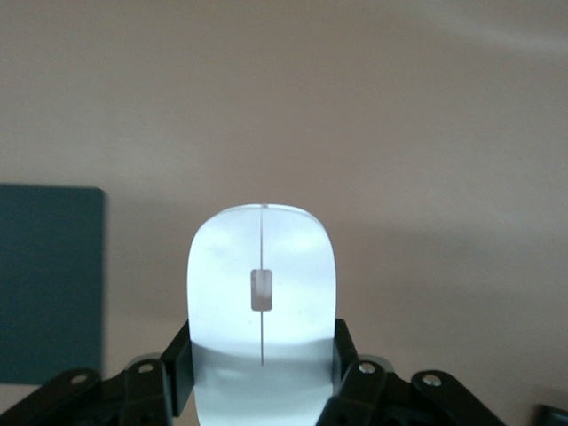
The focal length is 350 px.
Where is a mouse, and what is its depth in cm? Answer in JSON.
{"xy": [261, 262], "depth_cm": 12.3}
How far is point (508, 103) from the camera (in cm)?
33.0
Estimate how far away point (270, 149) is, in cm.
33.8
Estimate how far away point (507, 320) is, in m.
0.343
